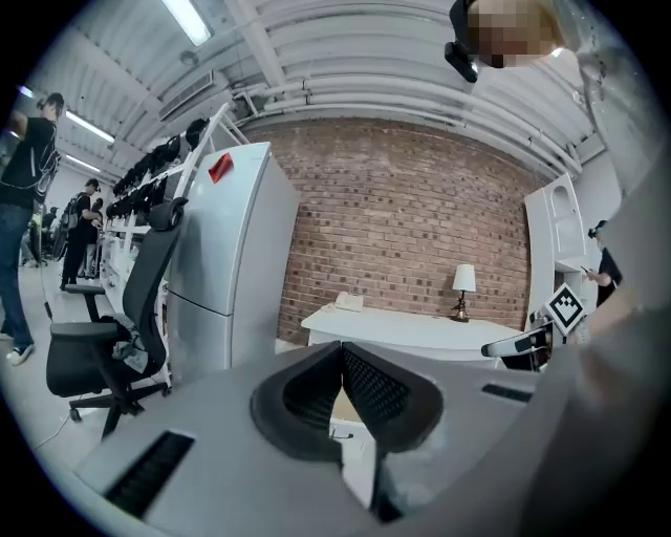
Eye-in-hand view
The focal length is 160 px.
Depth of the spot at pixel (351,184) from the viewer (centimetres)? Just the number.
119.3

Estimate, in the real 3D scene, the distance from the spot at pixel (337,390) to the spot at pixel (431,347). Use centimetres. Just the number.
54.4

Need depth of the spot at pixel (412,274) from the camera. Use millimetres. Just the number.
1076

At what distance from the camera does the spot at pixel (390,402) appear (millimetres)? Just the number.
55

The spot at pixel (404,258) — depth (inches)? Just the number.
43.0

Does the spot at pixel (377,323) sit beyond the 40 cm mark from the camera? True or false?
True.

